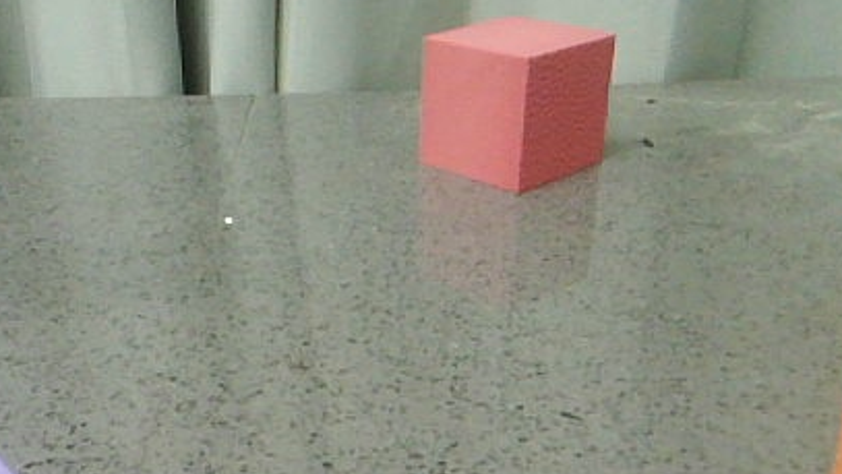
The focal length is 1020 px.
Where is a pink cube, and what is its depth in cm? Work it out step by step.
Pixel: (516, 90)
Endpoints: (423, 94), (606, 113)
Span in pixels = sqrt((606 - 423)^2 + (113 - 94)^2) = 184 px
Real span: about 8.4 cm
Depth = focal length * real span / span in pixels = 1020 * 8.4 / 184 = 46.6 cm
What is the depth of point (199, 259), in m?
0.405
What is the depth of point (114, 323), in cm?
35.8
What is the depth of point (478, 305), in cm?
36.0
